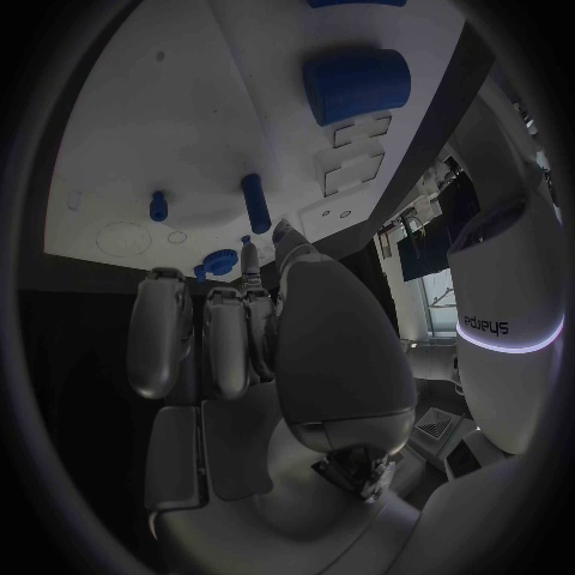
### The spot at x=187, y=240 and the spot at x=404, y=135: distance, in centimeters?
29.6 cm

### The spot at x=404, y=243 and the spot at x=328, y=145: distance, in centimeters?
207.9 cm

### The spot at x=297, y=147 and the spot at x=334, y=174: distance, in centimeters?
4.5 cm

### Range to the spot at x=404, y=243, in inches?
63.7 in

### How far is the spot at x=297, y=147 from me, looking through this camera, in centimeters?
12.7 cm

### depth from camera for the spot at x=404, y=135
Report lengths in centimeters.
12.7 cm

